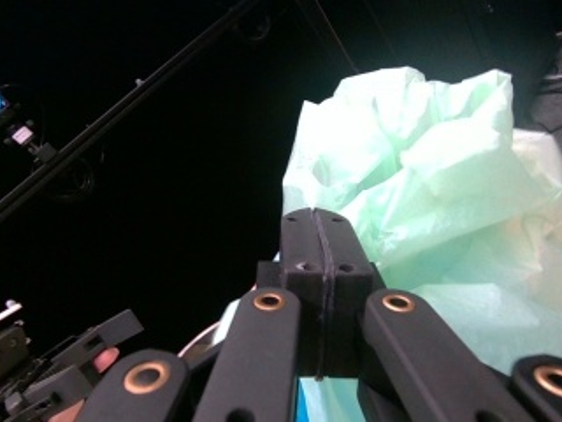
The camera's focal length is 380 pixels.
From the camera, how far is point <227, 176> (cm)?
About 121.5 centimeters
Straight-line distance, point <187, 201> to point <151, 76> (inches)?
About 14.3 inches
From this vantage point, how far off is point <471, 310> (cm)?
About 12.0 centimeters
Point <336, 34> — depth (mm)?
About 1357 millimeters
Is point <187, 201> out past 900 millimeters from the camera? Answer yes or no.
Yes
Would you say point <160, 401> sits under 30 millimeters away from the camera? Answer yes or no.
No
